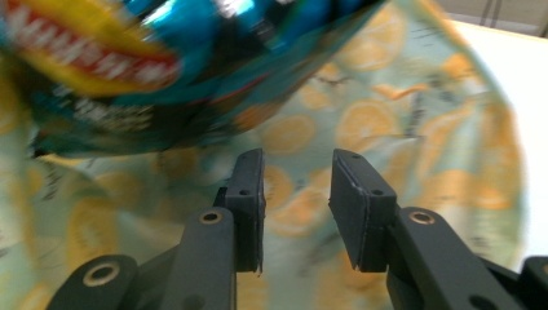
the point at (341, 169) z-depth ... 90 mm
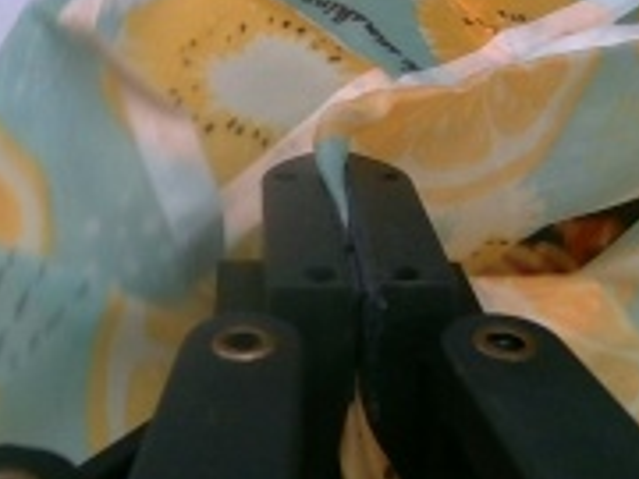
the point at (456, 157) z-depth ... 155 mm
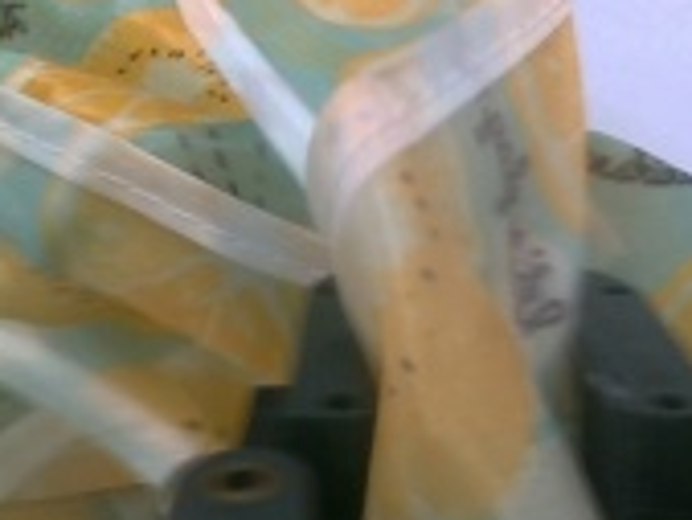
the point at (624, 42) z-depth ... 356 mm
